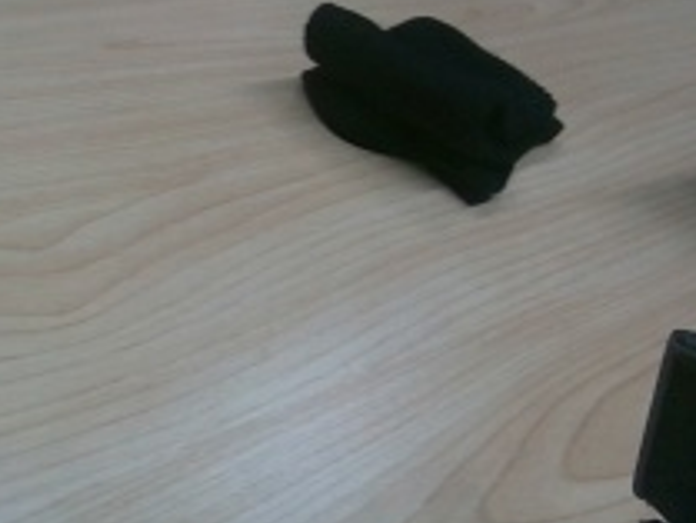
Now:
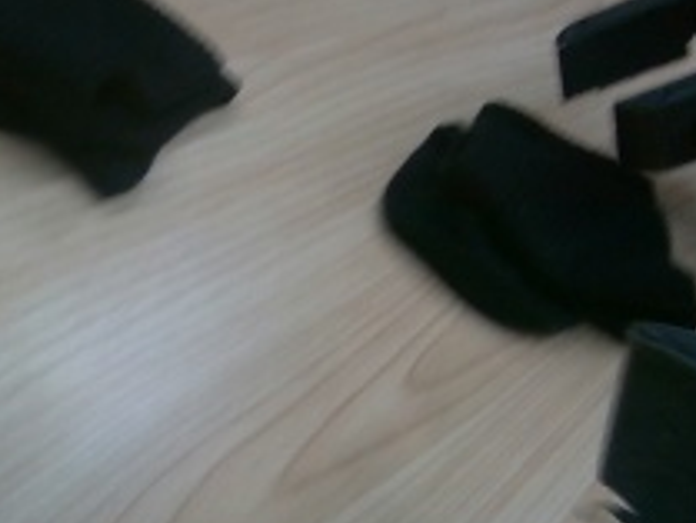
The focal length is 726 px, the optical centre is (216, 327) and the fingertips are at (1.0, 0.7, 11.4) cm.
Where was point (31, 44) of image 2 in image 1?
[433, 80]
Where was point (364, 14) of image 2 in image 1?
[649, 76]
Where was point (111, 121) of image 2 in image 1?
[485, 142]
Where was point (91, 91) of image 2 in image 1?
[484, 114]
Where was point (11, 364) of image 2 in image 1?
[433, 310]
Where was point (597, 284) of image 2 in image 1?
out of view
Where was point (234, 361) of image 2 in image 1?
[604, 325]
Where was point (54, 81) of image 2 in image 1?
[451, 108]
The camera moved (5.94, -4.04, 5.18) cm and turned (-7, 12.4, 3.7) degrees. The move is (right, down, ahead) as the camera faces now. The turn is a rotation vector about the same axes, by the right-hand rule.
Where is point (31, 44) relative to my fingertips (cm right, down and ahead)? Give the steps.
Match in image 1: (433, 80)
Lens distortion: small
Without the rotation = (433, 80) rotated by (7, -12.4, -3.7) degrees = (257, -21)
Disparity in x = 257 - 31 = 226 px
Pixels from centre = 257 - 216 = 41 px
Depth = (focal length * move right - pixels from centre * move ahead) / disparity = (726 * 5.94 - 41 * 5.18) / 226 = (4312.44 - 212.38) / 226 = 4100.06 / 226 = 18.1 cm
Right of the camera = (x - centre x) * depth / focal length = (31 - 216) * 18.1 / 726 = -4.6 cm
Down from the camera = (y - centre y) * depth / focal length = (44 - 327) * 18.1 / 726 = -7.1 cm
From the fingertips = (right, down, depth) - fingertips = (-4.6, -7.1, 18.1) - (1.0, 0.7, 11.4) = (-5.6, -7.8, 6.7) cm
Would the fingertips close on that exact spot? no
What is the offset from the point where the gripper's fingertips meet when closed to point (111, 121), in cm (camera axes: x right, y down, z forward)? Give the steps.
Match in image 1: (485, 142)
Lens distortion: small
Without the rotation = (485, 142) rotated by (7, -12.4, -3.7) degrees = (309, 44)
Disparity in x = 309 - 111 = 198 px
Pixels from centre = 309 - 216 = 93 px
Depth = (focal length * move right - pixels from centre * move ahead) / disparity = (726 * 5.94 - 93 * 5.18) / 198 = (4312.44 - 481.74) / 198 = 3830.7 / 198 = 19.3 cm
Right of the camera = (x - centre x) * depth / focal length = (111 - 216) * 19.3 / 726 = -2.8 cm
Down from the camera = (y - centre y) * depth / focal length = (121 - 327) * 19.3 / 726 = -5.5 cm
From the fingertips = (right, down, depth) - fingertips = (-2.8, -5.5, 19.3) - (1.0, 0.7, 11.4) = (-3.8, -6.2, 7.9) cm
Would the fingertips close on that exact spot? no
